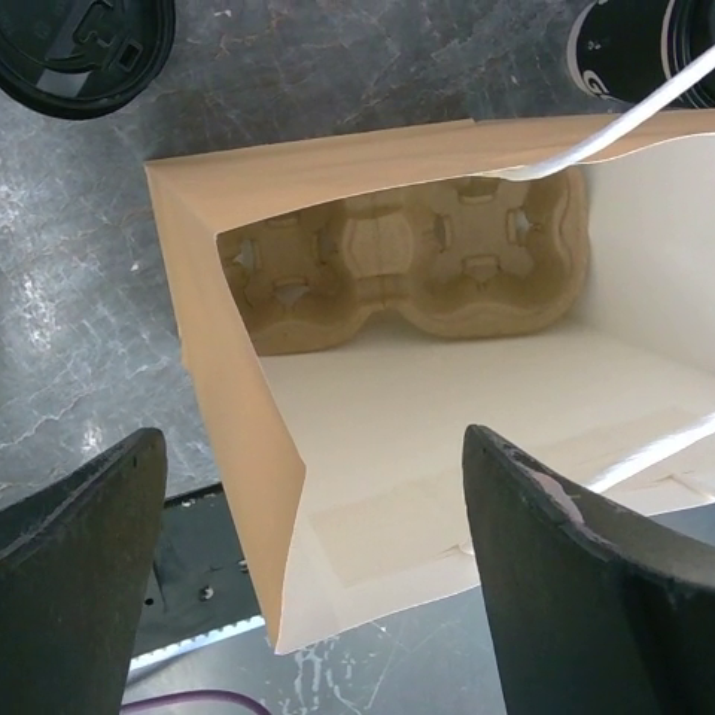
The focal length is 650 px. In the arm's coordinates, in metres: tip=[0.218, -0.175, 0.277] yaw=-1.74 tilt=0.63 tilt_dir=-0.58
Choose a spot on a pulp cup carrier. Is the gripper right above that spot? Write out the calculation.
Pulp cup carrier: pixel (408, 268)
Where the gripper would land: (192, 261)
Offset right in the picture: about 0.109 m
Offset up in the picture: about 0.002 m
Picture right, in the arm's axes = (cos(yaw), sin(yaw)) = (cos(-1.74), sin(-1.74)) = (-0.168, -0.986)
Picture up, in the arm's axes = (-sin(yaw), cos(yaw)) = (0.986, -0.168)
Move = offset right * picture right + offset up * picture up = 0.109 * (-0.168, -0.986) + 0.002 * (0.986, -0.168) = (-0.016, -0.108) m
New position = tip + move = (0.218, -0.175) + (-0.016, -0.108) = (0.202, -0.283) m
Length of the move = sqrt((-0.016)^2 + (-0.108)^2) = 0.109 m
Lined up (within 0.02 m)? 0.109 >= 0.02, so no
